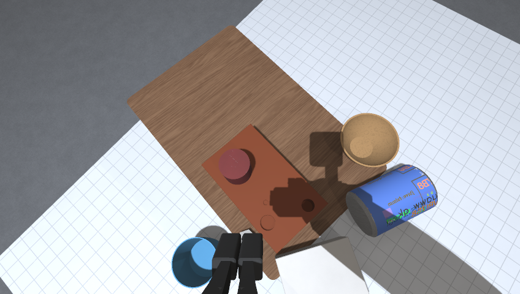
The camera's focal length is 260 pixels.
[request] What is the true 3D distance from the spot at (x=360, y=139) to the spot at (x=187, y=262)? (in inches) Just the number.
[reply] 14.1
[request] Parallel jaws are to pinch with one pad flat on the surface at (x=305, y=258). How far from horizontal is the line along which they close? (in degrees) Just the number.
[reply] 90
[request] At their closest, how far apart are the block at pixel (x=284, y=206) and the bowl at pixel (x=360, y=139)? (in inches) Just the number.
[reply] 3.0
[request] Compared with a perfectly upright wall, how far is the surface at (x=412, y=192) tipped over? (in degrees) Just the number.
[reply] 86
